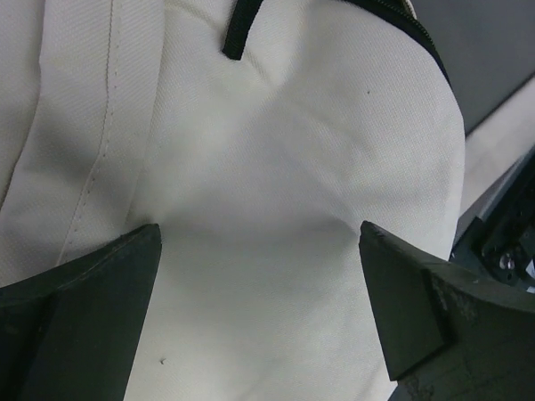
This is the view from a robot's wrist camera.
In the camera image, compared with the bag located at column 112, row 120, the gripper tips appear lower.
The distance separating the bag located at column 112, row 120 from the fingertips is 72 mm.
